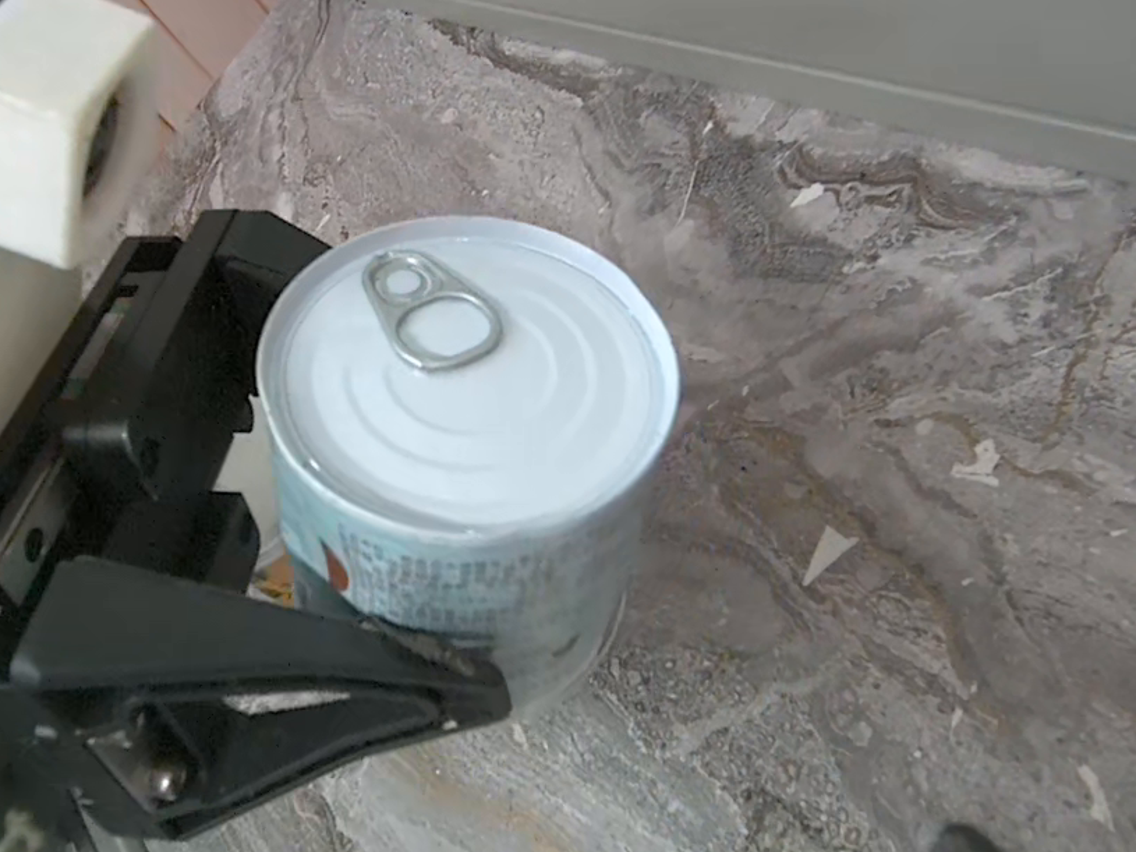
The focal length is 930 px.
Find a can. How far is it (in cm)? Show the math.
Position in the image: (464, 426)
Edge pixels: (398, 623), (513, 221)
Size in pixels = √((513 − 398)² + (623 − 221)²) = 418 px
Actual size ≈ 7.9 cm
Depth = focal length × actual size ÷ size in pixels = 930 × 7.9 ÷ 418 = 17.6 cm
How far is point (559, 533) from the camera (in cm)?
14.8
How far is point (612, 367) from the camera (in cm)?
16.6
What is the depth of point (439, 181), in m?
0.475
